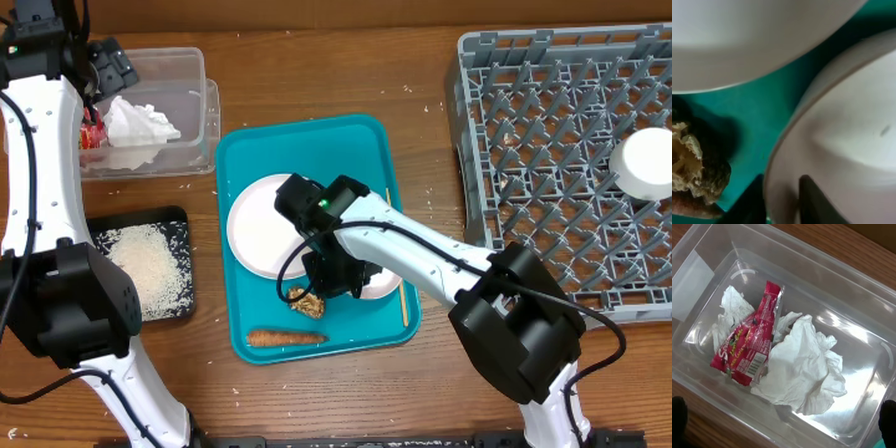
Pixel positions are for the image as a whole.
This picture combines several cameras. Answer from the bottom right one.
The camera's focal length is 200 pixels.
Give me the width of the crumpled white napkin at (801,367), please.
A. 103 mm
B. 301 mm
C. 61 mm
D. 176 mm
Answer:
A. 103 mm
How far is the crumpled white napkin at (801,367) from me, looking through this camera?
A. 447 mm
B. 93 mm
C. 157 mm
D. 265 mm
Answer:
D. 265 mm
